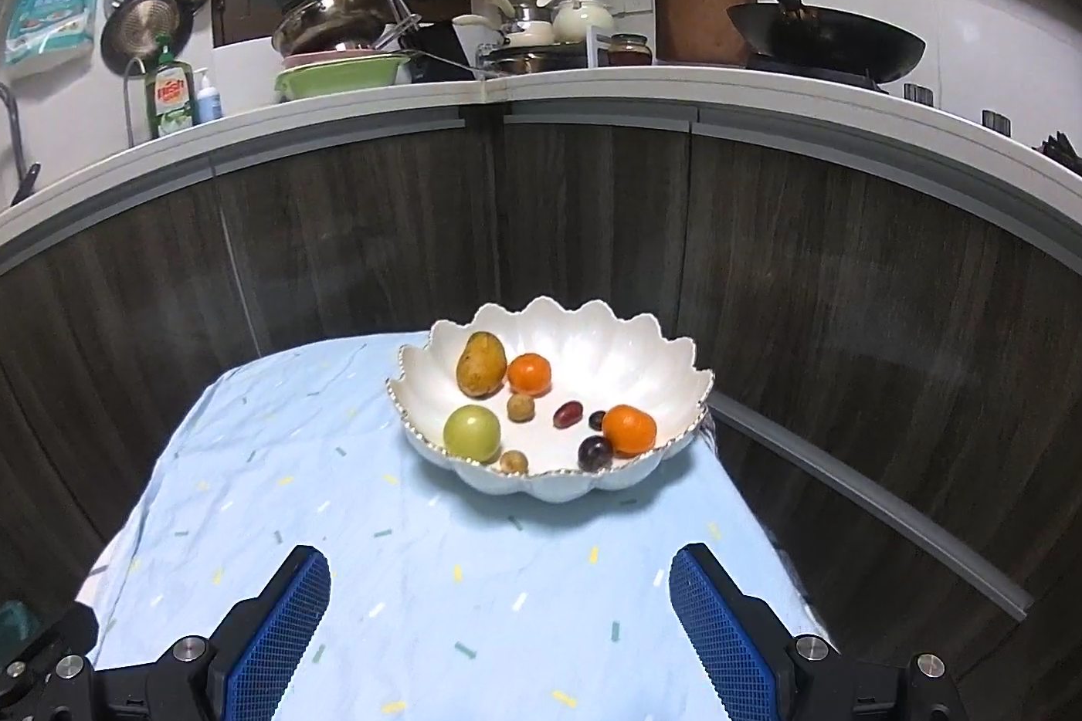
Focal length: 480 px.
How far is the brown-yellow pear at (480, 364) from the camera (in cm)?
48.0
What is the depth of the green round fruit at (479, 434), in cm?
39.6
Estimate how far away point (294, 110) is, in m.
0.49
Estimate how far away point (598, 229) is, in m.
0.61
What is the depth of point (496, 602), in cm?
29.8
